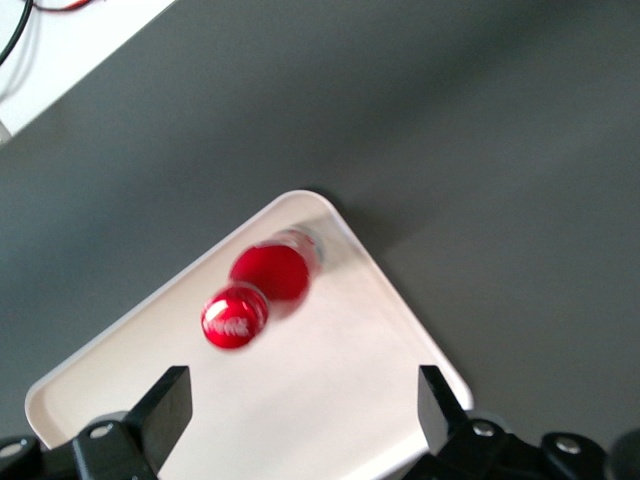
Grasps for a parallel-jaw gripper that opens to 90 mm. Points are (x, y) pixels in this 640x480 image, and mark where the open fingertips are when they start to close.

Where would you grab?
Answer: [[210, 275], [278, 338]]

